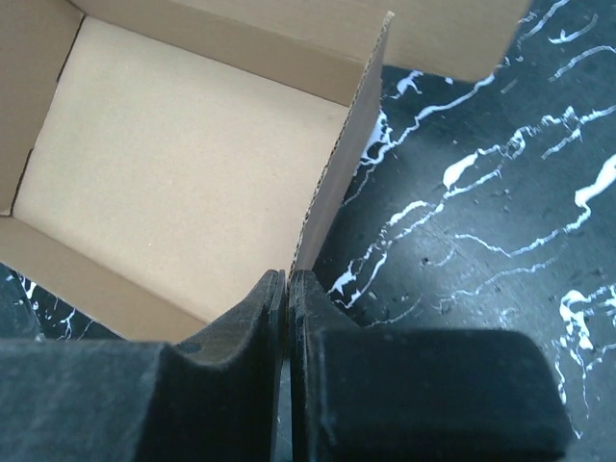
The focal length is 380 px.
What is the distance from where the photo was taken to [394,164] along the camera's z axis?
25.0cm

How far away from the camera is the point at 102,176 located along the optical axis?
0.996 feet

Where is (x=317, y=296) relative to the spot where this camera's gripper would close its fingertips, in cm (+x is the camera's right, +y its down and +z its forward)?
(1.0, 0.1, -4.1)

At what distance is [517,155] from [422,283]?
0.318 feet

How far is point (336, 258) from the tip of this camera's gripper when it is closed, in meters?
0.108

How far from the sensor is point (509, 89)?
0.234m

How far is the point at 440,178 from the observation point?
240mm

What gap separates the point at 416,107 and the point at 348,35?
0.301ft

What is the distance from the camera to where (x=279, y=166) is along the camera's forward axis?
263 millimetres

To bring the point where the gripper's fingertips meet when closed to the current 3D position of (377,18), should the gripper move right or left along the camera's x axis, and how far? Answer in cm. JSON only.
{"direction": "right", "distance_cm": 3.7}

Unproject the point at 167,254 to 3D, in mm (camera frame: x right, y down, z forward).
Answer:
(-106, 15, 284)

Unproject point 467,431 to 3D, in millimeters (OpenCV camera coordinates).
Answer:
(12, 15, 29)

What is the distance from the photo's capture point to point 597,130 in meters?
0.217

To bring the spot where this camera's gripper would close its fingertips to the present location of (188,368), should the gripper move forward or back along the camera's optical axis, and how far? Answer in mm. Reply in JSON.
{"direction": "back", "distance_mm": 107}

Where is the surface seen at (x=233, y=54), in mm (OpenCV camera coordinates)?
(-51, -121, 253)

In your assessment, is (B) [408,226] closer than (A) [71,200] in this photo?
Yes

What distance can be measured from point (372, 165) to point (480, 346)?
0.230 m

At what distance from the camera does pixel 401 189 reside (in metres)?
0.247

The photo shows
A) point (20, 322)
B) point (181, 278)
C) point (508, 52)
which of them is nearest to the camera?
point (508, 52)

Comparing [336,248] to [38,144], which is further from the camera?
[38,144]

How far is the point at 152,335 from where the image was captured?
0.240 meters

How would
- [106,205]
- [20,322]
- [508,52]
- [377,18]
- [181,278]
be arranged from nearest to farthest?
1. [377,18]
2. [508,52]
3. [181,278]
4. [106,205]
5. [20,322]

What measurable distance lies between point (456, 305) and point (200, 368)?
213 millimetres

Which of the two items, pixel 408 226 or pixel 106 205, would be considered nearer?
pixel 408 226

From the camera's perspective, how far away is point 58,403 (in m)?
0.030

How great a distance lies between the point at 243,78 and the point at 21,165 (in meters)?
0.214

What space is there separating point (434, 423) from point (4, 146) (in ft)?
1.276
